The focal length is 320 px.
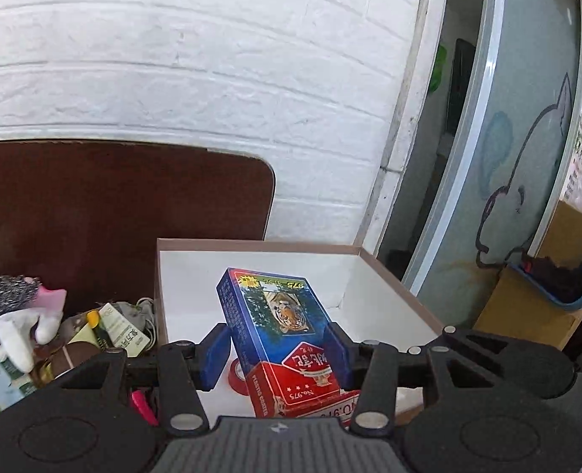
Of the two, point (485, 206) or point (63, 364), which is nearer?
point (63, 364)

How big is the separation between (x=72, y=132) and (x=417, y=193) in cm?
204.1

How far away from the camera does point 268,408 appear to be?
115 mm

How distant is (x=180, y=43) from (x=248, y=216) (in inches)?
9.33

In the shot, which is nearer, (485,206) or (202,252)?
(202,252)

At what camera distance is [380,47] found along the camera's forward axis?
417mm

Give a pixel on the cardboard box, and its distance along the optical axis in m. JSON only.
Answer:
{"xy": [392, 288], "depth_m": 0.416}

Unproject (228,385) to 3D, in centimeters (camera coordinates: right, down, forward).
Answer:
(-7.1, 17.1, 32.8)

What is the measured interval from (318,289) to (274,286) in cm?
32.7

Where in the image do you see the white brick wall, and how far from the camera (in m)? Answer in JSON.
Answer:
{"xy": [198, 73], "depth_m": 0.333}

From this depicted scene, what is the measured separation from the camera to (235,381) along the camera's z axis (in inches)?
12.65

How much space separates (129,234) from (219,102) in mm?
196

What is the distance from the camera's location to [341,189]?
505 mm

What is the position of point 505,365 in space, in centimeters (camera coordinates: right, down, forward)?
(10.8, 6.2, 12.0)

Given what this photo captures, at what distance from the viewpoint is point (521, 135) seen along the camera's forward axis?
0.66 metres

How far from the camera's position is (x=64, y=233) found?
0.975 feet

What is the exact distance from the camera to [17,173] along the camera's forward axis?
244 mm

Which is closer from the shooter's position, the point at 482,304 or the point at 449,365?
the point at 449,365

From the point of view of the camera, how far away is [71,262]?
0.31 meters
